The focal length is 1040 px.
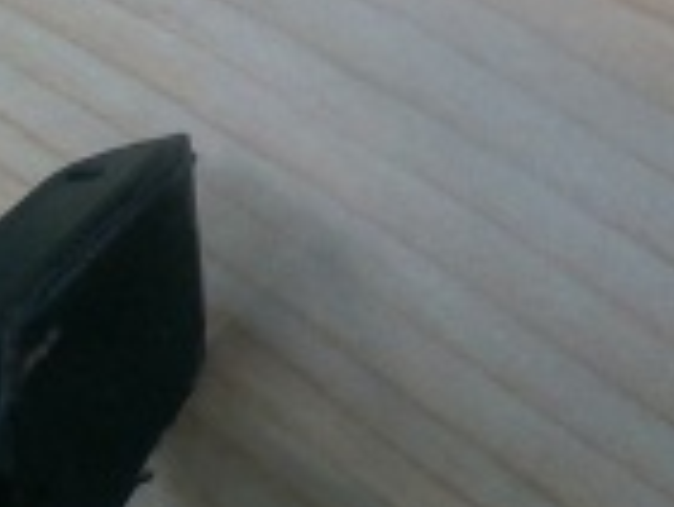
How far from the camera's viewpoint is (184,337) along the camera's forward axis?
0.339 feet

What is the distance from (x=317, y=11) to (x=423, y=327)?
48 mm

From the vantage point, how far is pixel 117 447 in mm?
88

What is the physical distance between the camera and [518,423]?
0.393ft

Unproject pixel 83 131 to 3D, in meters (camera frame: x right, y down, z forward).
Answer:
(-0.034, -0.017, 0.147)

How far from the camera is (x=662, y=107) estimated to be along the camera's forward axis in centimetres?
13.2

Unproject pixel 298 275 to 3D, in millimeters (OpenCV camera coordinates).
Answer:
(-4, 2, 132)

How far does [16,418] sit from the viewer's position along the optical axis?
0.234ft

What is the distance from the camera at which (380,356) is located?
12.6 cm

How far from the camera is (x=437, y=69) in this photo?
5.47 inches

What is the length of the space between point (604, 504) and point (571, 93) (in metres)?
0.053

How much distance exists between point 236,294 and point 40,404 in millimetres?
62

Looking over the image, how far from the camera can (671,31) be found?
13.5 cm

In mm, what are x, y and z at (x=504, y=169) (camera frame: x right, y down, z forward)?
(22, -11, 132)

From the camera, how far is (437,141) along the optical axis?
13.6 centimetres
